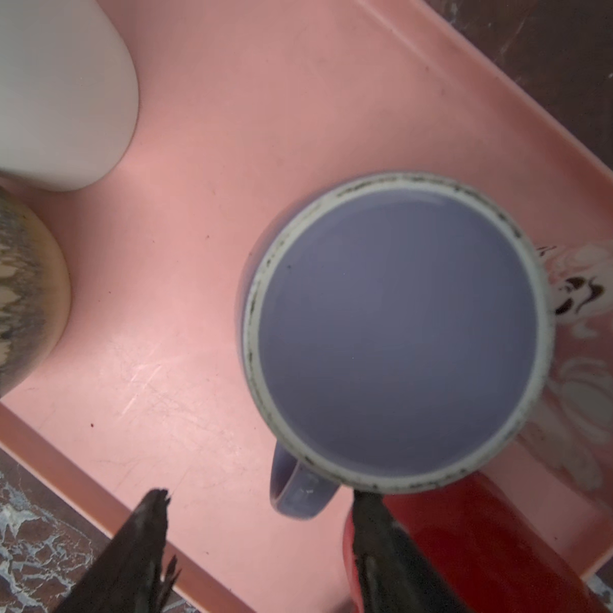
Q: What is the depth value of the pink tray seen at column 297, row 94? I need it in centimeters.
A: Around 15.9cm.
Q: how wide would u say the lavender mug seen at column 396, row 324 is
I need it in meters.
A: That'd be about 0.073m.
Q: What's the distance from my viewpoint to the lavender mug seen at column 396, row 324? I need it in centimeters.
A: The depth is 8.4cm.
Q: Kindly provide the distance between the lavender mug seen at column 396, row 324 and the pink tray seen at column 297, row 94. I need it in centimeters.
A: My estimate is 12.2cm.
